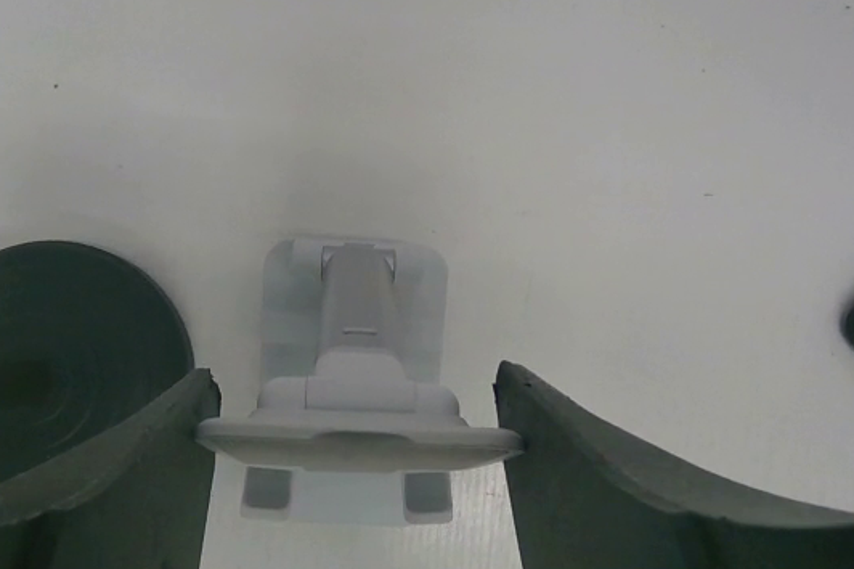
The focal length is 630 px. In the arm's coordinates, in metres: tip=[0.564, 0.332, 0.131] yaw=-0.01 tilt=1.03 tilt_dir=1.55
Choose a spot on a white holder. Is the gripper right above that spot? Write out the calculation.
White holder: at (352, 438)
Where the gripper would land: (360, 379)
Offset right in the image ~ -0.002 m
Offset up in the image ~ -0.011 m
Image right, in the arm's axes = (cos(yaw), sin(yaw)) = (cos(-0.01), sin(-0.01)) = (1.000, -0.010)
Image up, in the arm's axes = (-sin(yaw), cos(yaw)) = (0.010, 1.000)
Move = offset right * image right + offset up * image up = -0.002 * (1.000, -0.010) + (-0.011) * (0.010, 1.000) = (-0.002, -0.011) m
New position = tip + move = (0.564, 0.332) + (-0.002, -0.011) = (0.562, 0.321) m
Distance to move = sqrt((-0.002)**2 + (-0.011)**2) = 0.011 m
Lined up (within 0.02 m)? 0.011 < 0.02, so yes
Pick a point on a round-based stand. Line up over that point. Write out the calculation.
Round-based stand: at (66, 306)
Where the gripper would land: (360, 379)
Offset right in the image ~ -0.115 m
Offset up in the image ~ 0.032 m
Image right, in the arm's axes = (cos(yaw), sin(yaw)) = (cos(-0.01), sin(-0.01)) = (1.000, -0.010)
Image up, in the arm's axes = (-sin(yaw), cos(yaw)) = (0.010, 1.000)
Move = offset right * image right + offset up * image up = -0.115 * (1.000, -0.010) + 0.032 * (0.010, 1.000) = (-0.115, 0.033) m
New position = tip + move = (0.564, 0.332) + (-0.115, 0.033) = (0.449, 0.365) m
Distance to move = sqrt((-0.115)**2 + 0.033**2) = 0.120 m
Lined up to begin with (within 0.02 m)? 0.120 >= 0.02, so no
